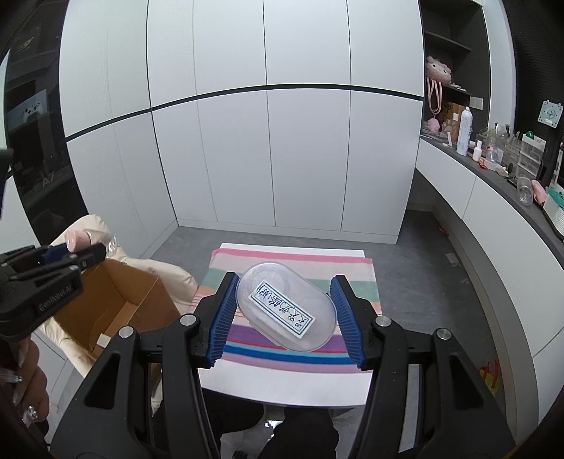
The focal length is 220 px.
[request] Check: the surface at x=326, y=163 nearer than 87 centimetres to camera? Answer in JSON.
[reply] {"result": false}
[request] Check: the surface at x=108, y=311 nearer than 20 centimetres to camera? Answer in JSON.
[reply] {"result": false}
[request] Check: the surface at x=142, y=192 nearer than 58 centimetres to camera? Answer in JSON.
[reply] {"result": false}
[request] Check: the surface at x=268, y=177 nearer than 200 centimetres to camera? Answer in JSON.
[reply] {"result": true}
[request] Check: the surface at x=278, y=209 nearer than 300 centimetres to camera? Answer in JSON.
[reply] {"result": true}
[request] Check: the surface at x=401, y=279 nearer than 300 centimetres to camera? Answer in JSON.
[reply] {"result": true}
